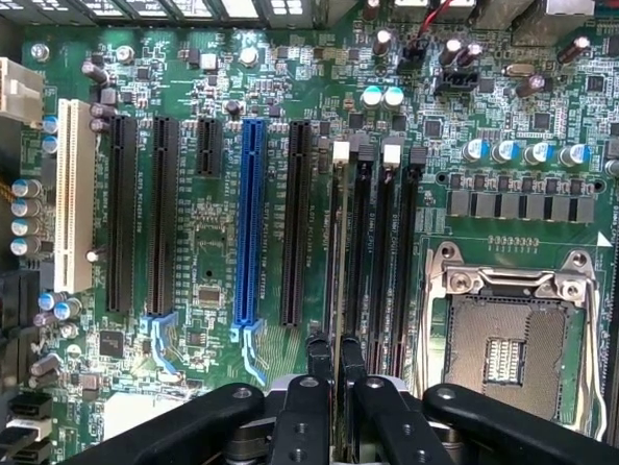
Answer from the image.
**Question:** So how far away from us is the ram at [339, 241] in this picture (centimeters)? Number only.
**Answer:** 18.4

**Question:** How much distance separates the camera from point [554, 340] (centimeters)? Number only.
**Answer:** 18.0

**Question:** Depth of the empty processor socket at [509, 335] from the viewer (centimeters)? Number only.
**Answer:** 18.1

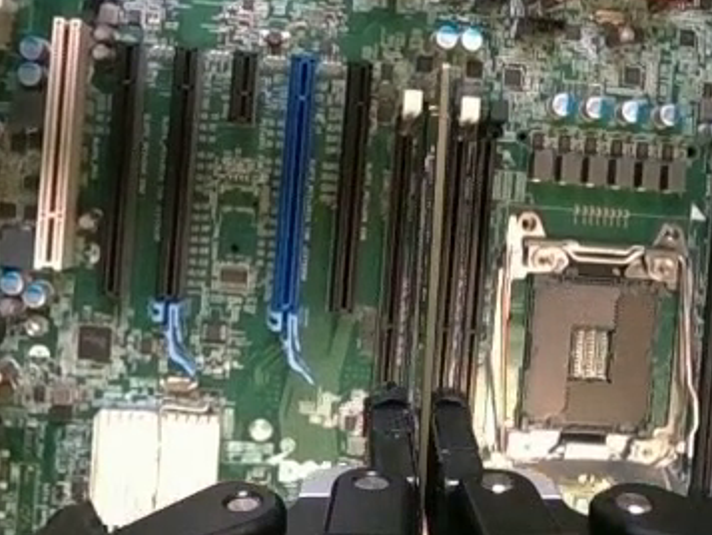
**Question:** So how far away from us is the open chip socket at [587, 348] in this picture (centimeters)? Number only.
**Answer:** 29.9

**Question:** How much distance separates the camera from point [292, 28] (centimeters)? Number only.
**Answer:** 28.0

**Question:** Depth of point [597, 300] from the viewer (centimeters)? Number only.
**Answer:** 29.7

